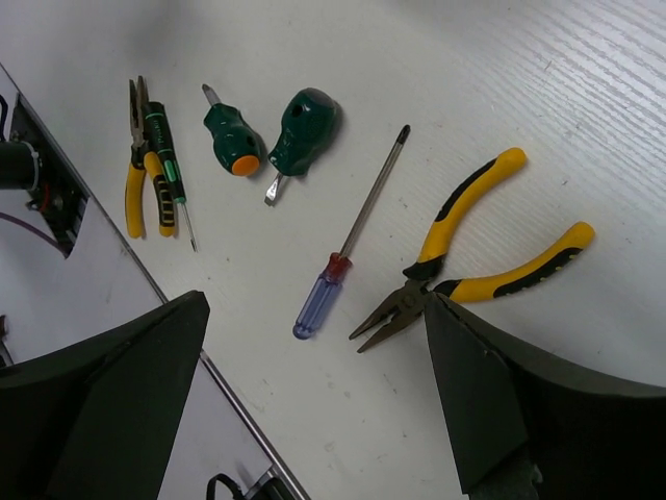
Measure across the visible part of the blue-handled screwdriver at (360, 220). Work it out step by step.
Actual span ≈ 17.1 cm
Opposite edges: (301, 339), (408, 125)
Span in pixels = √((408 - 301)² + (339 - 125)²) = 239 px
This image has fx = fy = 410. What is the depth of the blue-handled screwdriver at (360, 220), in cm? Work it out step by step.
Distance from the camera = focal length × actual span / span in pixels = 410 × 17.1 / 239 = 29.3 cm
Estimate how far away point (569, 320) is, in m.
0.218
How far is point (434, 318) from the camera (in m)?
0.141
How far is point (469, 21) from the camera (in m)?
0.227
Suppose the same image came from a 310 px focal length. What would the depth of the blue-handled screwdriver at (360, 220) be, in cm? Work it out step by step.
Distance from the camera = focal length × actual span / span in pixels = 310 × 17.1 / 239 = 22.2 cm
